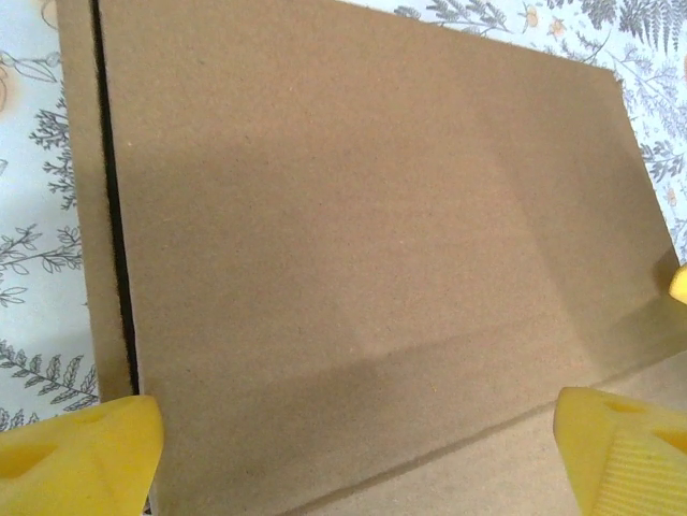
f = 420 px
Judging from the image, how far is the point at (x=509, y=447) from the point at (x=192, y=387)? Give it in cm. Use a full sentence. distance from the point at (x=509, y=447) to the point at (x=192, y=387) is roughly 11.2 cm
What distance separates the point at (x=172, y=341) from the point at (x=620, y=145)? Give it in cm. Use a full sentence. The vector from the point at (x=172, y=341) to the point at (x=620, y=145) has a length of 25.0 cm.
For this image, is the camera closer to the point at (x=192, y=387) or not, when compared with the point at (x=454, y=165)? yes
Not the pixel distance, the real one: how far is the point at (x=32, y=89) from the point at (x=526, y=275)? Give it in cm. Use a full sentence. Measured point to point, the point at (x=32, y=89) and the point at (x=526, y=275) are 20.0 cm apart.
